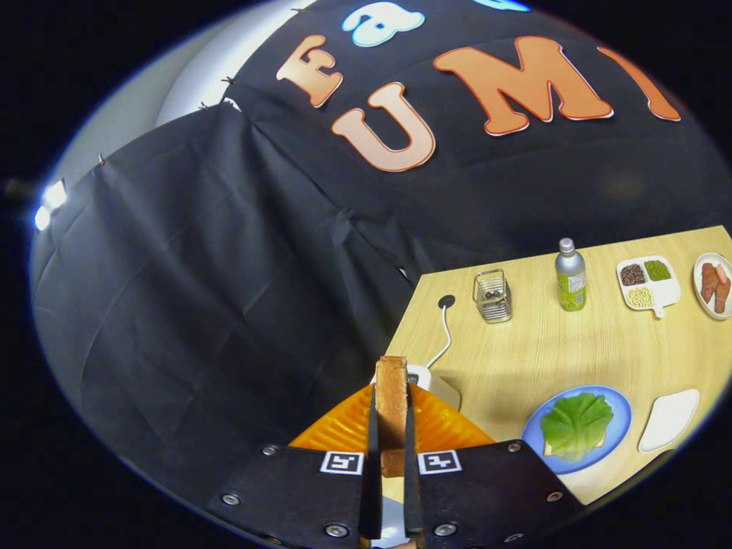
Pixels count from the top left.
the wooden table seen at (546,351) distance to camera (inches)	15.3
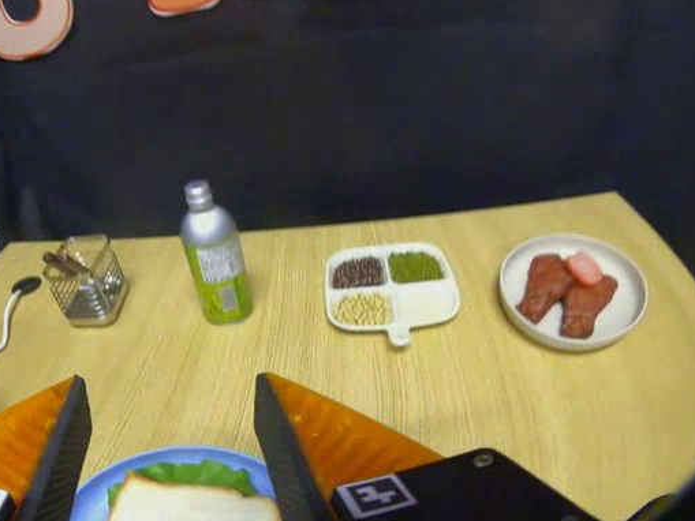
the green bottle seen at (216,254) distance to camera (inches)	17.9
